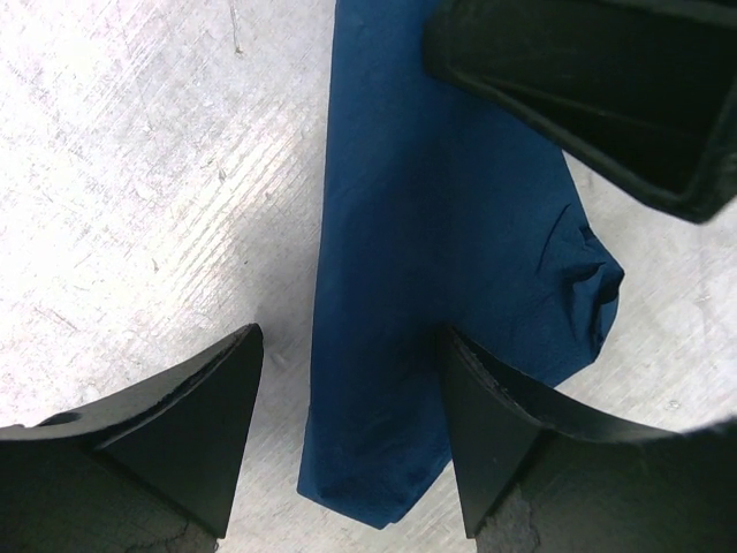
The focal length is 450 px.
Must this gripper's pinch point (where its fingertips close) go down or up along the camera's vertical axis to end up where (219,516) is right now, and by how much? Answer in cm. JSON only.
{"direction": "down", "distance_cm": 3.9}

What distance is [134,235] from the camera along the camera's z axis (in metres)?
0.14

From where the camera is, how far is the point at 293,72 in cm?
13.4

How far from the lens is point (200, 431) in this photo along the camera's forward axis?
3.71 inches

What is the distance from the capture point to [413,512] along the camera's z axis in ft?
0.57

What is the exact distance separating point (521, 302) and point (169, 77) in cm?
12.9

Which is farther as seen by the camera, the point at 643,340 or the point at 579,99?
the point at 643,340

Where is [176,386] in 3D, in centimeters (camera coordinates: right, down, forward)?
(-3.8, 2.1, 9.1)

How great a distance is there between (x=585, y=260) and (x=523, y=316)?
2.7 cm

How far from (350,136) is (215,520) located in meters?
0.11

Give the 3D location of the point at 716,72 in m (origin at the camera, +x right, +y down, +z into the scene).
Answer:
(0.049, -0.029, 0.063)

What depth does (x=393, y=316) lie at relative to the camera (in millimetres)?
146

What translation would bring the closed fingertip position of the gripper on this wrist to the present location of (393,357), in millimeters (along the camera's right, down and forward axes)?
(14, 8, 0)

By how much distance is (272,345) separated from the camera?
0.506 ft

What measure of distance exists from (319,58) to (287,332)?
0.285ft

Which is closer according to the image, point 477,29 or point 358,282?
point 477,29

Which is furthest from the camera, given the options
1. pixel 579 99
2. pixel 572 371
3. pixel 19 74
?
pixel 572 371

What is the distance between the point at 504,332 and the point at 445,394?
3.1 centimetres

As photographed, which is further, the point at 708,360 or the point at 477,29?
the point at 708,360

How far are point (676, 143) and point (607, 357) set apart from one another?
0.382ft

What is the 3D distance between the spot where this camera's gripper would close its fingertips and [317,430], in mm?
35

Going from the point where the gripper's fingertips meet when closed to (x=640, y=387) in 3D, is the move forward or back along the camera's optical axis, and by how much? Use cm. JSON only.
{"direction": "forward", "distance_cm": 1.9}

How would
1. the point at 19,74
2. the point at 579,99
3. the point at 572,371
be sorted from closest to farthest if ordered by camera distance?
the point at 579,99
the point at 19,74
the point at 572,371

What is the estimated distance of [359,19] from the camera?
12.7 cm

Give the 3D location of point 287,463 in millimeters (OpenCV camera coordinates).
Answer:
(-29, 67, 166)

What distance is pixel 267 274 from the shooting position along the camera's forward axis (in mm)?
148

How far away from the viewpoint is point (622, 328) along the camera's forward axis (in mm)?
162
